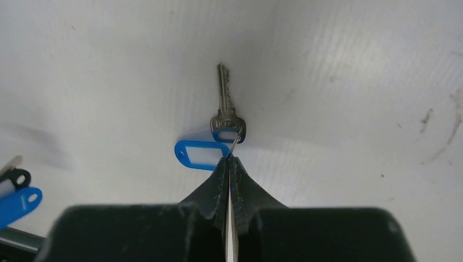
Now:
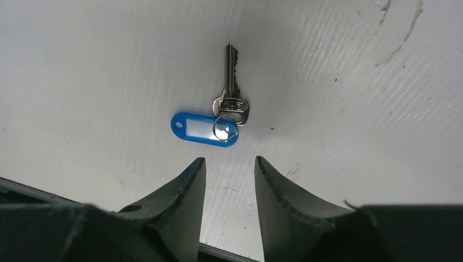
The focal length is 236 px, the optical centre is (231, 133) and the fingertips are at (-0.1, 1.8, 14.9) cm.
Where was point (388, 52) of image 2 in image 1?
[432, 153]
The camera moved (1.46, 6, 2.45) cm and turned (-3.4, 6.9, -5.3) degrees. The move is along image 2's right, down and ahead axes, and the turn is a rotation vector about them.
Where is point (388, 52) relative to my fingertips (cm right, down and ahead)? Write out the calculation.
Same point in image 1: (432, 153)
Lens distortion: small
Corrected for the turn = (432, 153) rotated by (3.4, -6.9, 5.3) degrees = (385, 153)
Disparity in y = 153 − 52 = 101 px
Pixels from centre = 153 − 133 = 20 px
Depth = (focal length × move down − pixels from centre × move ahead) / disparity = (236 × 6 − 20 × 2.45) / 101 = (1416 − 49) / 101 = 1367 / 101 = 13.5 cm
Right of the camera = (x − centre x) × depth / focal length = (388 − 231) × 13.5 / 236 = 9.0 cm
Down from the camera = (y − centre y) × depth / focal length = (52 − 133) × 13.5 / 236 = -4.6 cm
From the fingertips = (right, down, depth) − fingertips = (9.0, -4.6, 13.5) − (-0.1, 1.8, 14.9) = (9.1, -6.4, -1.4) cm
Would closing now pinch that exact spot? no
